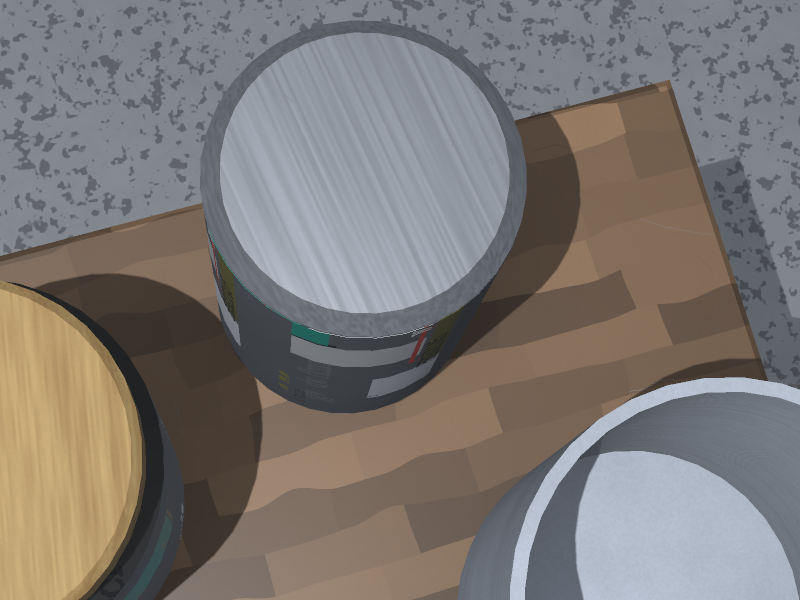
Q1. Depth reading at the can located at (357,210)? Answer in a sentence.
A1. The can located at (357,210) sits about 14.6 inches away.

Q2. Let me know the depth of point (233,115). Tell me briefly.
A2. About 14.6 inches.

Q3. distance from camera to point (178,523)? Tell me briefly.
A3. Estimated at 17.8 inches.

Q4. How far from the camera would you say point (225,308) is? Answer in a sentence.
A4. That's 17.1 inches.

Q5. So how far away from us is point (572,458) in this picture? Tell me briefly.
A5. 14.8 inches or so.

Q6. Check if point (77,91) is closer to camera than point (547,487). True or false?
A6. False.

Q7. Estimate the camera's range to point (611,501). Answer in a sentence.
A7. Point (611,501) sits about 18.9 inches away.

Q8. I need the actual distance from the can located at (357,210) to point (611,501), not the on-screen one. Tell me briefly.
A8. Estimated: 5.7 inches.

